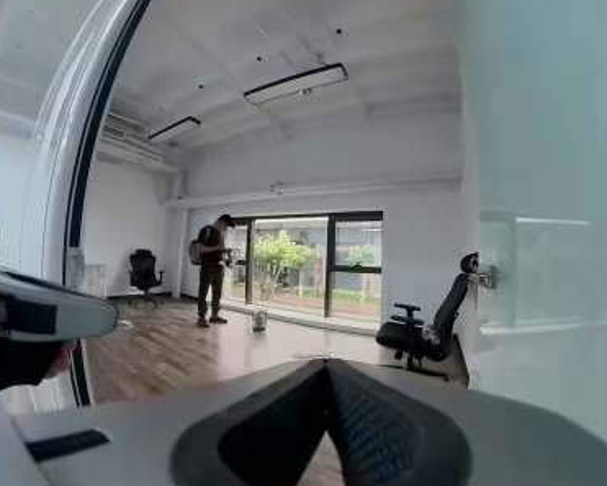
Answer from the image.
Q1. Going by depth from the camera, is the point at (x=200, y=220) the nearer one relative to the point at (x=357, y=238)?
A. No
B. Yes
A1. A.

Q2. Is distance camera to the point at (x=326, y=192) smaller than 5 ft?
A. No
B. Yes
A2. A.

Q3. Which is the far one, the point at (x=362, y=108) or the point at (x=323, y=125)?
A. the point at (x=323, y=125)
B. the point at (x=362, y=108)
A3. A.

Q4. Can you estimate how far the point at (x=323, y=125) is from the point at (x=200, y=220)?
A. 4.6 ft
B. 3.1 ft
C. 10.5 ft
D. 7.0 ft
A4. C.

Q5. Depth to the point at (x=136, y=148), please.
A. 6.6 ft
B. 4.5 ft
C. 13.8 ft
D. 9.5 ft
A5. C.

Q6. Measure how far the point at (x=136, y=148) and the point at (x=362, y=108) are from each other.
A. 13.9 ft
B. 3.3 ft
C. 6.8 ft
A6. A.

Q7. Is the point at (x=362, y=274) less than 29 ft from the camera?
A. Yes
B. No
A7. A.

